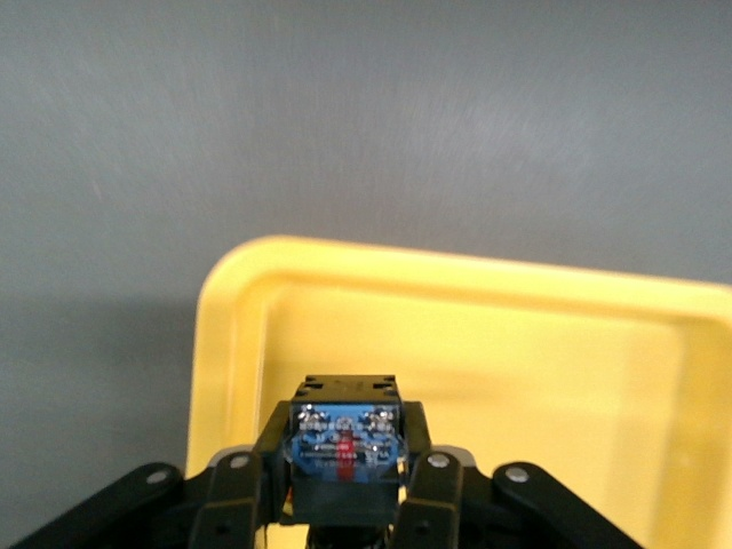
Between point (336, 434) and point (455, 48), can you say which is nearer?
point (336, 434)

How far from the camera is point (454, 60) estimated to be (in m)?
0.21

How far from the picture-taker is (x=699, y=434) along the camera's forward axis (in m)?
0.22

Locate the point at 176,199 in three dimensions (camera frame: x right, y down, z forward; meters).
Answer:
(-0.095, -0.038, 0.217)

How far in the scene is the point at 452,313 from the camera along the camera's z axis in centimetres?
22.4

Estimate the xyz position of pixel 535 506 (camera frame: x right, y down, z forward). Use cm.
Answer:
(3.7, 5.1, 9.7)

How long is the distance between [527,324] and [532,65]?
0.13 meters

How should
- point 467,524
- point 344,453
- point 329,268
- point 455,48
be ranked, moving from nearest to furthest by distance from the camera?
1. point 467,524
2. point 344,453
3. point 329,268
4. point 455,48

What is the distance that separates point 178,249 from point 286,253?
0.216 ft

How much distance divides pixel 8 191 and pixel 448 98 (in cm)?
22.0

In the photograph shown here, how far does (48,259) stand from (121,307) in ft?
0.14

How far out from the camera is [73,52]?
0.21 m

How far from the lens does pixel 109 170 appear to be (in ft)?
0.70

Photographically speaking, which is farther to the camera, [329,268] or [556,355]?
[556,355]

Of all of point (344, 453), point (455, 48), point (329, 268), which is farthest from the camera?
point (455, 48)

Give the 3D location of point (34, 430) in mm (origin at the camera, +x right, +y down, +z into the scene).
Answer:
(-173, 80, 227)

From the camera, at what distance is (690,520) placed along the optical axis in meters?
0.23

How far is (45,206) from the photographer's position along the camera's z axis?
215 mm

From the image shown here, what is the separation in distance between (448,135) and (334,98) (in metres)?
0.06

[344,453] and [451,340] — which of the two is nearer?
[344,453]

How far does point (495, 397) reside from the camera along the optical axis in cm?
22.9

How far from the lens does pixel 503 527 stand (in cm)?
10.3
